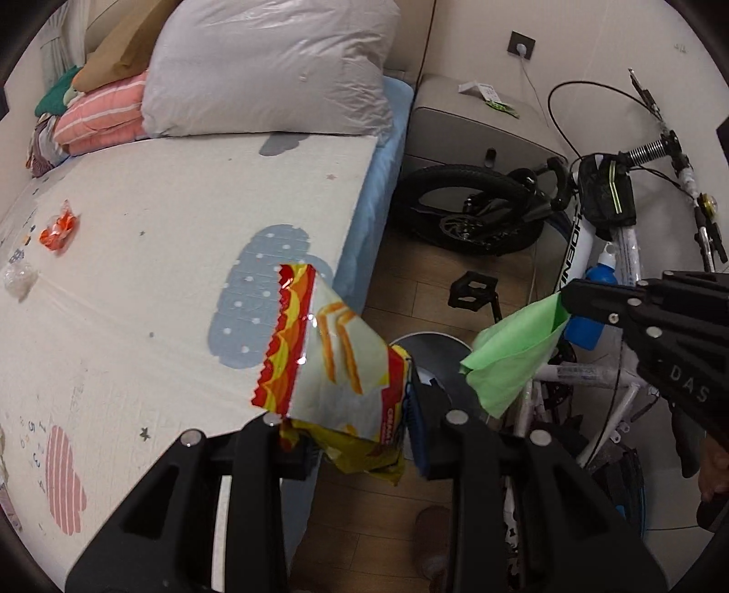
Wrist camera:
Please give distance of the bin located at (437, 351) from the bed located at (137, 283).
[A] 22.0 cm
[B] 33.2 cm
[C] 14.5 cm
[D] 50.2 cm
D

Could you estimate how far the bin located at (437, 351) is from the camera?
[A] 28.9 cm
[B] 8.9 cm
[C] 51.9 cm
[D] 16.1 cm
C

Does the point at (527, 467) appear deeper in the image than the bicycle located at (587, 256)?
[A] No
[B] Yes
A

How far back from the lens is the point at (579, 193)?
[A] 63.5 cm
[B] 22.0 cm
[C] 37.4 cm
C

